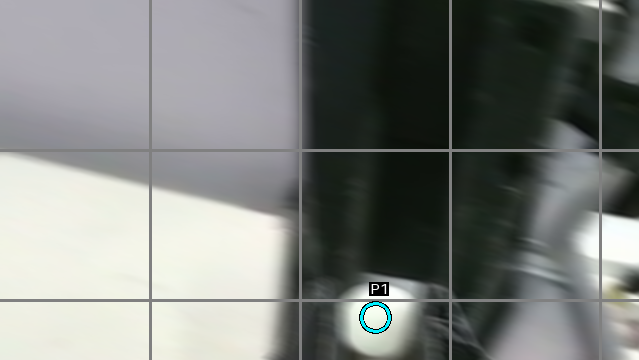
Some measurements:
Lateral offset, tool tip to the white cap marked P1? Left: 0.2 cm.
